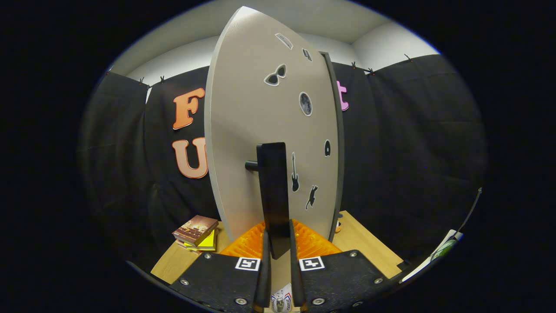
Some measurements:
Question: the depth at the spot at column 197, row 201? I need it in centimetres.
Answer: 86.5 cm

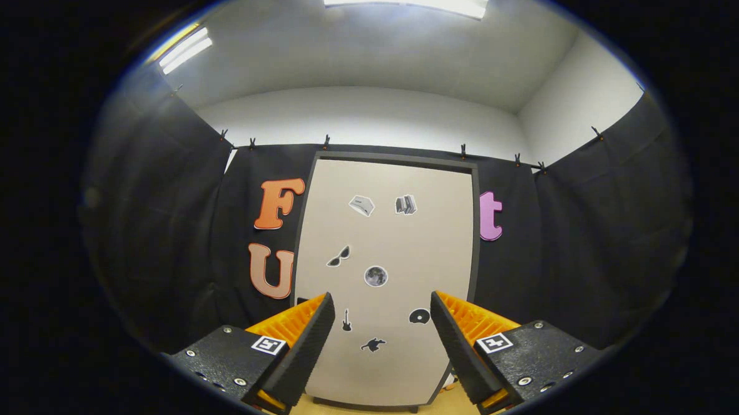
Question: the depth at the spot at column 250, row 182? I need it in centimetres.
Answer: 107.2 cm

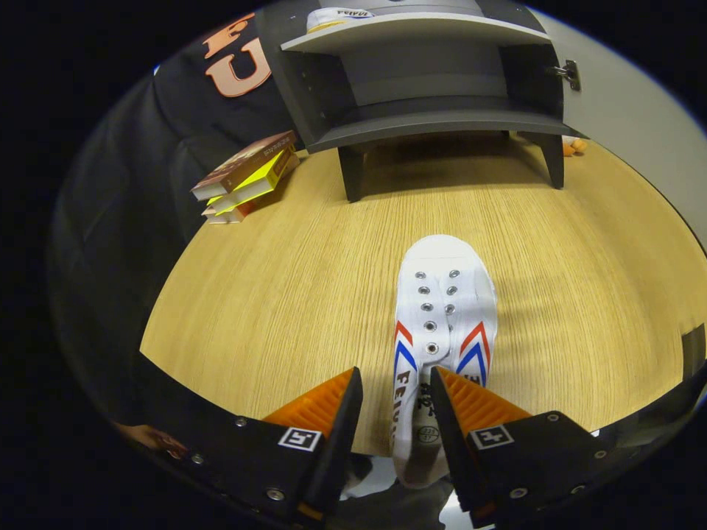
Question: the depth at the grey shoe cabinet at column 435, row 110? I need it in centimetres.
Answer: 25.4 cm

